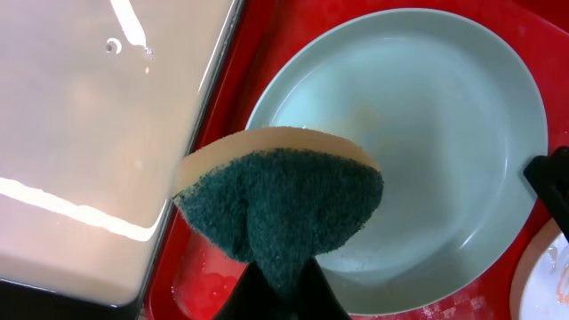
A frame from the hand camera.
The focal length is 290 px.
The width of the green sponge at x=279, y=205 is 0.04 meters.
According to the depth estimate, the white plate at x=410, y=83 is 0.17 meters from the camera.
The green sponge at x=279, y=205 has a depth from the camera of 0.08 meters.
